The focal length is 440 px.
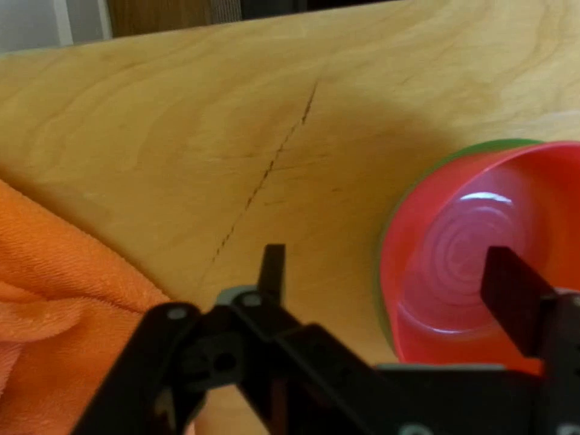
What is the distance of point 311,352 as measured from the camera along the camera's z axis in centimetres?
9.0

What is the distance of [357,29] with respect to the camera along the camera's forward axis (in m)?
0.22

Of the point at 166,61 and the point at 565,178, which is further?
the point at 166,61

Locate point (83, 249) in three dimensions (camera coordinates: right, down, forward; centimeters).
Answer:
(-10.3, 1.6, 22.4)

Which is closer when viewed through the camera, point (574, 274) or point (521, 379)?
point (521, 379)

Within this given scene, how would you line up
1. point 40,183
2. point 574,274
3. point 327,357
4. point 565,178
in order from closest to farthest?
1. point 327,357
2. point 565,178
3. point 574,274
4. point 40,183

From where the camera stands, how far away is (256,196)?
233 mm

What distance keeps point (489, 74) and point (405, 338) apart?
0.462ft

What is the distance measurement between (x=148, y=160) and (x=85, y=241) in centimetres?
5.1

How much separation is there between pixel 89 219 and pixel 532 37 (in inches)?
9.73

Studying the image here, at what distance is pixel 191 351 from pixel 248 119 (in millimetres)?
148

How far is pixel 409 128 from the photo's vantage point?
229 millimetres

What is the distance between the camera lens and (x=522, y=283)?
0.440 ft

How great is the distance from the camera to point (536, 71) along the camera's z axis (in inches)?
8.89

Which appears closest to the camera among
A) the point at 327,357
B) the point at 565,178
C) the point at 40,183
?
the point at 327,357

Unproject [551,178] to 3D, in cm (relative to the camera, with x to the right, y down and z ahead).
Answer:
(12.0, -1.8, 20.0)

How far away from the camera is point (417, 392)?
0.284ft

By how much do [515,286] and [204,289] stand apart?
0.15 metres

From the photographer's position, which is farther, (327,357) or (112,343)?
(112,343)

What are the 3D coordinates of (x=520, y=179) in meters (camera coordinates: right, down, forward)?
(0.112, -0.019, 0.213)

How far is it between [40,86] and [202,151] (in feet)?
0.29

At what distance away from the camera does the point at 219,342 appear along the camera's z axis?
113 mm

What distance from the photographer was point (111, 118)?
0.753 ft
